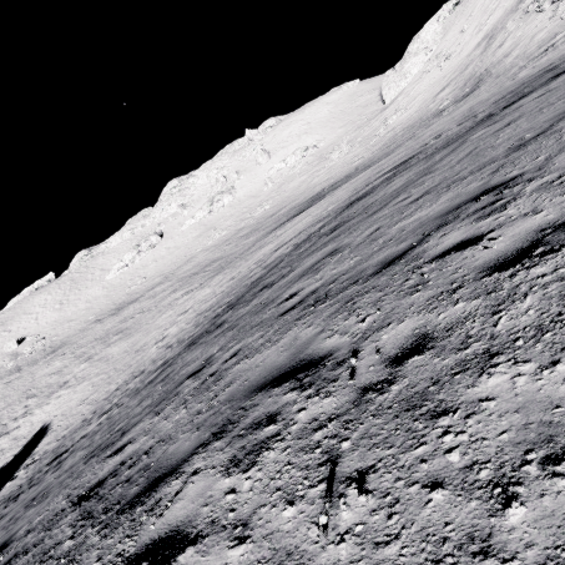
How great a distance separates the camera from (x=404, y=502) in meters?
1.93

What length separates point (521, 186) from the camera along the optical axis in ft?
17.5

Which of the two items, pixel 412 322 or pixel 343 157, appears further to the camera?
pixel 343 157

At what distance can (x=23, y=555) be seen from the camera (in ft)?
15.3

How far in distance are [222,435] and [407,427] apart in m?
1.98

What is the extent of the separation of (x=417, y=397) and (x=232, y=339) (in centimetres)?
584

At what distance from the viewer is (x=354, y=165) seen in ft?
157

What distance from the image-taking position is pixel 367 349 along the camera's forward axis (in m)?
3.57

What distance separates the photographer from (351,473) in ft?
7.58

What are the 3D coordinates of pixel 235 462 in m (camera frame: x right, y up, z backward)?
(-0.39, -1.47, -3.17)

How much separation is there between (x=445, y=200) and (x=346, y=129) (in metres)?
62.5

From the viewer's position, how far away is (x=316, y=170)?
196 ft

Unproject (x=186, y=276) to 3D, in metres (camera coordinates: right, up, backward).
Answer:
(-11.60, 0.64, -47.50)

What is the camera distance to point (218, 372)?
639cm

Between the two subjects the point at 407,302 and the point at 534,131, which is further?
the point at 534,131

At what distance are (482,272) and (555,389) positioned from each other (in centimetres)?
182

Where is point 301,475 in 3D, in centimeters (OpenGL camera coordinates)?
(12, -127, -255)

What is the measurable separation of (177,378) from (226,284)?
1659 centimetres

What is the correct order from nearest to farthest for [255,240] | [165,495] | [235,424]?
[165,495] → [235,424] → [255,240]

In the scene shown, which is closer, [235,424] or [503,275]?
[503,275]

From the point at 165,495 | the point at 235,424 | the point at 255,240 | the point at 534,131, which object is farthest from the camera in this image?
the point at 255,240

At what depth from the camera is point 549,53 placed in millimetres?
30308

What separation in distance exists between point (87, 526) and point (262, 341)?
329 centimetres
